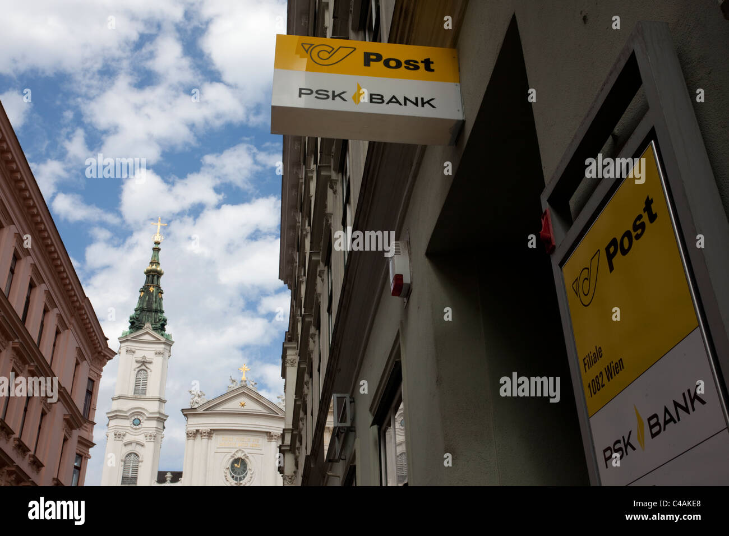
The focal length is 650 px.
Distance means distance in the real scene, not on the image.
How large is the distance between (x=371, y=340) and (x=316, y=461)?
7812 mm

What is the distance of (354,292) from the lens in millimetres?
9234

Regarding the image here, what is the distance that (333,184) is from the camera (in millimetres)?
13273

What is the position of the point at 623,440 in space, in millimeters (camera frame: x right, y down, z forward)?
(927, 617, 2324)

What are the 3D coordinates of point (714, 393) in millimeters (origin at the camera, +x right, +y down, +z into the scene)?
(953, 341, 1767)

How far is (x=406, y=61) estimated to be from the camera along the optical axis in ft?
15.7

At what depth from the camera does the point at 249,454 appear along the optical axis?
61.7m

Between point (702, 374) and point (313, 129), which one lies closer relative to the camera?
point (702, 374)

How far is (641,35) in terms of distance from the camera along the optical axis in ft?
7.07

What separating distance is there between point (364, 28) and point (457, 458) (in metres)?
6.90

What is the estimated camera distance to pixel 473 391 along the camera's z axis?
5.20 metres

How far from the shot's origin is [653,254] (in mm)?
2107

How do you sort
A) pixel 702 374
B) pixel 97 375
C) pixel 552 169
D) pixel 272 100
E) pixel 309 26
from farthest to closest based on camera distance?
1. pixel 97 375
2. pixel 309 26
3. pixel 272 100
4. pixel 552 169
5. pixel 702 374

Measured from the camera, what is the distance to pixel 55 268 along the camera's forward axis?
2722 cm

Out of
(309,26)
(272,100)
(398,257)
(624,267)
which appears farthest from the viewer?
(309,26)

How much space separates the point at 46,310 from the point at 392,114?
2668cm

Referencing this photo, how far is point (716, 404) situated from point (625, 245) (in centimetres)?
72

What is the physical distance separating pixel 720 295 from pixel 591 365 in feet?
3.01

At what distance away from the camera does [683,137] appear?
1.96 meters

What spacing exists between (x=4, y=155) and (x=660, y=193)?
2377 cm

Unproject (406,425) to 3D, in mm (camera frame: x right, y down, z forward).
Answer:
(425, 1605, 6602)

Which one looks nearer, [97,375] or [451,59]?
[451,59]

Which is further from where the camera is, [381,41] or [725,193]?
[381,41]
